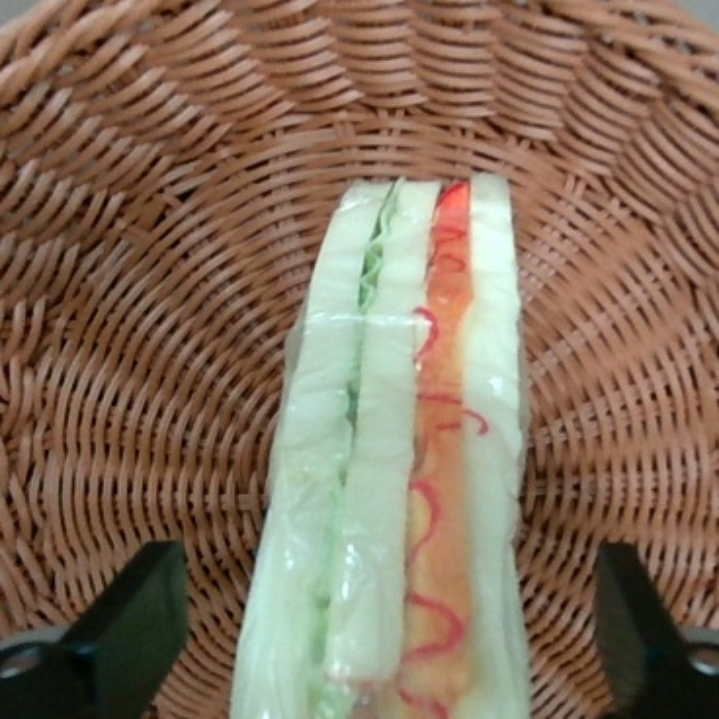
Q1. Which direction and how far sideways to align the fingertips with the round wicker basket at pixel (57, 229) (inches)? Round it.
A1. 4 inches to the left

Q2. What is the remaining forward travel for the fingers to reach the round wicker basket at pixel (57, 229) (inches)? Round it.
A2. Approx. 3 inches

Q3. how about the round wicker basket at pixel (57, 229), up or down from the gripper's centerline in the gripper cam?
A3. Up

